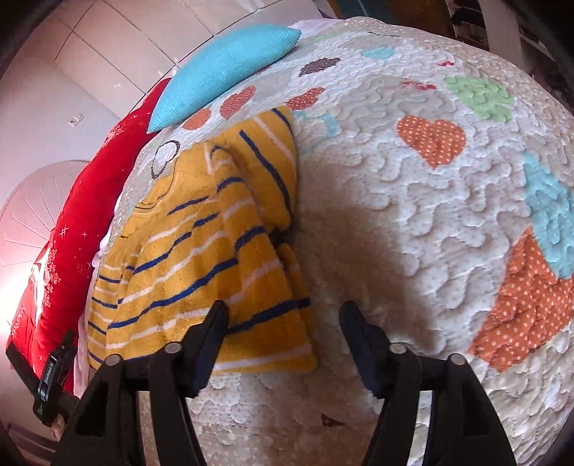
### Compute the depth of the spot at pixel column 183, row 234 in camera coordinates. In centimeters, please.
15.7 cm

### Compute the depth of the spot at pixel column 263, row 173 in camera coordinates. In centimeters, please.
16.3 cm

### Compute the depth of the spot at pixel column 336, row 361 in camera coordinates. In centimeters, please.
10.5 cm

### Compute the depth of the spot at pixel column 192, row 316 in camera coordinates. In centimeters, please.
12.8 cm

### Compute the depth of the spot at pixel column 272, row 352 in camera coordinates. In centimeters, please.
10.0 cm

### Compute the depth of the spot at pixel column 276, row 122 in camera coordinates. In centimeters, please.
19.2 cm

